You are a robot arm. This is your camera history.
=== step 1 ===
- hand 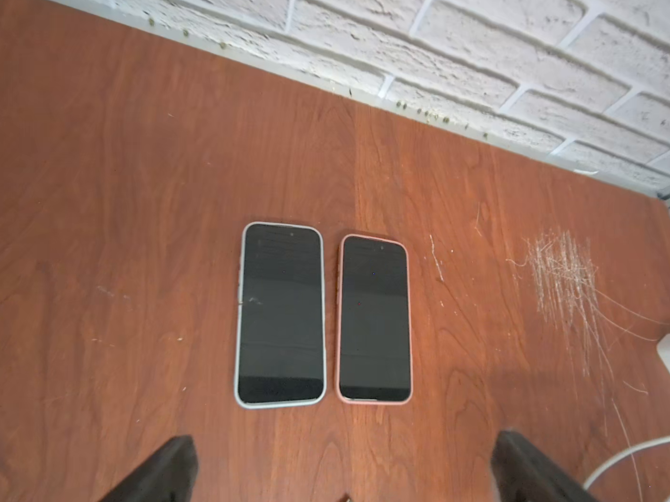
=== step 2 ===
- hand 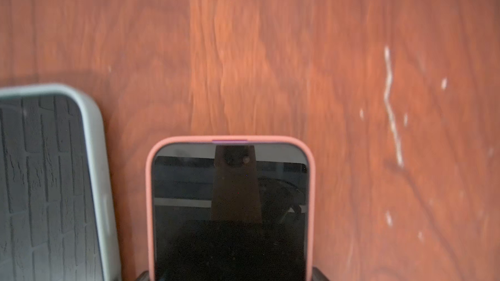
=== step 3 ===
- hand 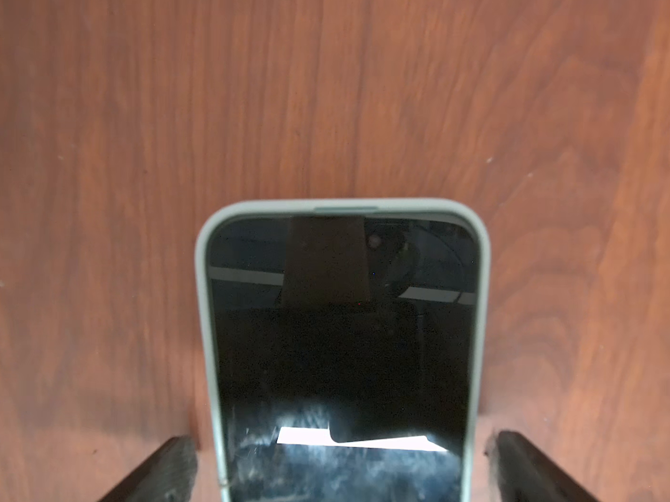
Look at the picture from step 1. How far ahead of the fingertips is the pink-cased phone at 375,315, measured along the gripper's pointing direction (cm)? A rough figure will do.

19 cm

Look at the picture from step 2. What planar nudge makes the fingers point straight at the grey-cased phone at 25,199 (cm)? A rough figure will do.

10 cm to the left, 3 cm up

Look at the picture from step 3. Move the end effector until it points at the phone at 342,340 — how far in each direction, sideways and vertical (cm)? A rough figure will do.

0 cm to the left, 3 cm up

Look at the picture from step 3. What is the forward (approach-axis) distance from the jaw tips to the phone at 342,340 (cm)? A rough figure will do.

1 cm

